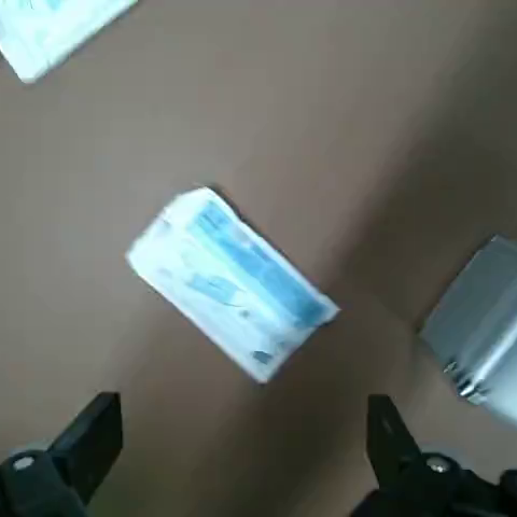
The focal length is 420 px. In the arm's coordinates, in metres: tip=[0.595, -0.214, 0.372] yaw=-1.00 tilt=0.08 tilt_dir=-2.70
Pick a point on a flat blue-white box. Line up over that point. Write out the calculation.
Flat blue-white box: pixel (229, 283)
Where the gripper would land: (270, 246)
Error right in the picture ≈ -0.049 m
Error up in the picture ≈ -0.046 m
Picture right, in the arm's axes = (cos(yaw), sin(yaw)) = (cos(-1.00), sin(-1.00)) = (0.540, -0.841)
Picture up, in the arm's axes = (-sin(yaw), cos(yaw)) = (0.841, 0.540)
Move = error right * picture right + error up * picture up = -0.049 * (0.540, -0.841) + (-0.046) * (0.841, 0.540) = (-0.065, 0.016) m
New position = tip + move = (0.595, -0.214) + (-0.065, 0.016) = (0.530, -0.198) m
Length of the move = sqrt((-0.065)^2 + 0.016^2) = 0.067 m
Lined up already (within 0.02 m)? 0.067 >= 0.02, so no
